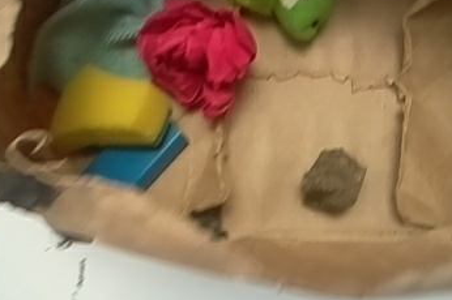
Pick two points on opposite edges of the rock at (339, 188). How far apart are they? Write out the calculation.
True size ≈ 3.1 cm
Edge pixels: (311, 167), (356, 201)
Apparent size = √((356 - 311)² + (201 - 167)²) = 56 px
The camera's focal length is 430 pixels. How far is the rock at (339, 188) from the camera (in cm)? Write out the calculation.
Depth = focal length × true size / apparent size = 430 × 3.1 / 56 = 23.8 cm
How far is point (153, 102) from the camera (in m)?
0.219
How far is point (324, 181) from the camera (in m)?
0.237
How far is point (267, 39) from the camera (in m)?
0.262
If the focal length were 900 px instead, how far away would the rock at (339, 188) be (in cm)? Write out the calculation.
Depth = focal length × true size / apparent size = 900 × 3.1 / 56 = 49.8 cm
